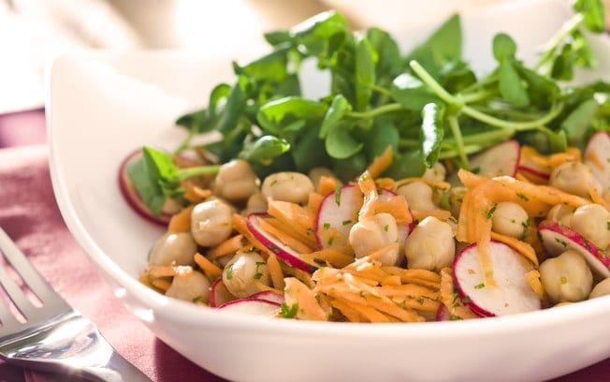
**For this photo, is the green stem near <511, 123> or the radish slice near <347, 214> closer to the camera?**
radish slice

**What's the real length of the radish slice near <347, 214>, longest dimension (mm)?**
22

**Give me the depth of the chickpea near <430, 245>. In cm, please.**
25.2

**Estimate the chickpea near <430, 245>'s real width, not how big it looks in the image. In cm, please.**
1.1

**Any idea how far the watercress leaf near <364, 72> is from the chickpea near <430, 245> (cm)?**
7.0

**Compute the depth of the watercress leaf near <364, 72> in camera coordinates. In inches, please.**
12.0

